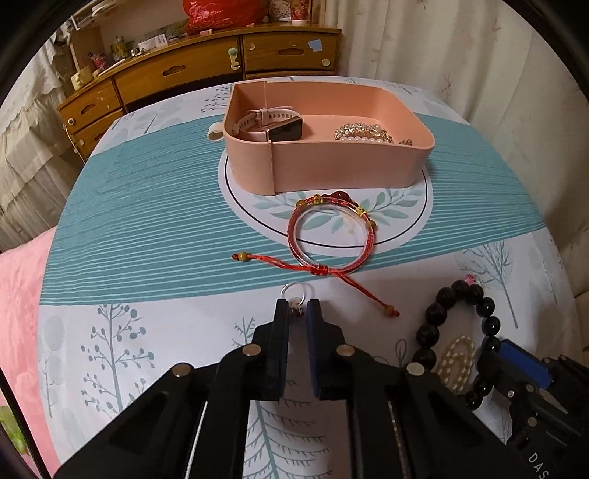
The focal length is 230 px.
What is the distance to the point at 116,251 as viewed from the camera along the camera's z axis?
0.146 meters

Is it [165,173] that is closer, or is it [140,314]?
[140,314]

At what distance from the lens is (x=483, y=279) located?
0.137 metres

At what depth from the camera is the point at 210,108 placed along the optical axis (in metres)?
0.251

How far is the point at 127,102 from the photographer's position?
1.814 ft

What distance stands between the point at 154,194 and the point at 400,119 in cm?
25.6

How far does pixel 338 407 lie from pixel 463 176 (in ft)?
0.857

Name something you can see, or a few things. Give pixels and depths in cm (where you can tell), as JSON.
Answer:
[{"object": "lace-edged cloth", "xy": [26, 147]}, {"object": "table", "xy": [147, 206], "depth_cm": 16.7}, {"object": "red bag", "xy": [224, 14]}, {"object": "wooden dresser", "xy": [206, 70], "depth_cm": 56.1}]

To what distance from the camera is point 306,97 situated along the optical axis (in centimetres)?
21.0

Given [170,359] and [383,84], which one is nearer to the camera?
[170,359]

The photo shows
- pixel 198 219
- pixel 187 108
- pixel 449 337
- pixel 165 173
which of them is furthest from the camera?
pixel 187 108

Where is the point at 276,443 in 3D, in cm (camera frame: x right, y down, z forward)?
(-0.9, 10.7, 9.1)

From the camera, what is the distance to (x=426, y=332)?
0.110 metres

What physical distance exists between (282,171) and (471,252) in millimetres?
170

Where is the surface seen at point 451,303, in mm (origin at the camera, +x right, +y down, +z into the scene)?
(103, 35, 119)

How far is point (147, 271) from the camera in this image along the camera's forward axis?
0.139m

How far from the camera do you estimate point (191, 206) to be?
0.546ft
